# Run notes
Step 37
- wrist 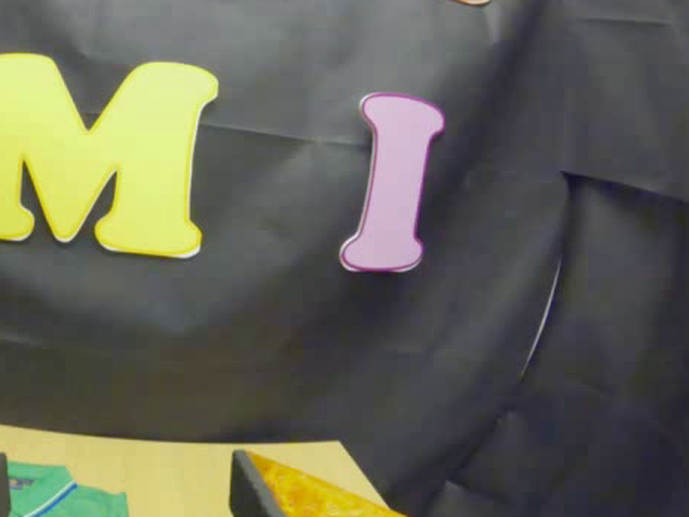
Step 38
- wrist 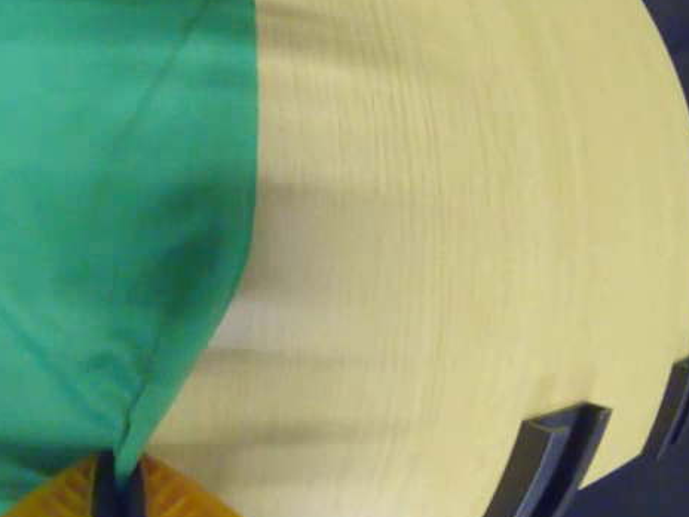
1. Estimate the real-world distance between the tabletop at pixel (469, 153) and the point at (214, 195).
9.6 centimetres.
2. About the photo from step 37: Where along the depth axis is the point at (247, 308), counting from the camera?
70.0 centimetres.
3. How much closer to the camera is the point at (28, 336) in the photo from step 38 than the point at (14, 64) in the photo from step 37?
40.5 centimetres.
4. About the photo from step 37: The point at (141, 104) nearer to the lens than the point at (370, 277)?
Yes.
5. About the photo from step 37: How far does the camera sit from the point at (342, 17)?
72.6 centimetres.
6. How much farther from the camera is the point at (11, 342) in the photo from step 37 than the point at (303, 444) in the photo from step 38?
41.1 centimetres.
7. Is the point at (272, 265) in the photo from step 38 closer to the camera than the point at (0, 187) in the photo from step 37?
Yes.
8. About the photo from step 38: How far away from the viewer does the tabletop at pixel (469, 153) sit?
16.8 centimetres.
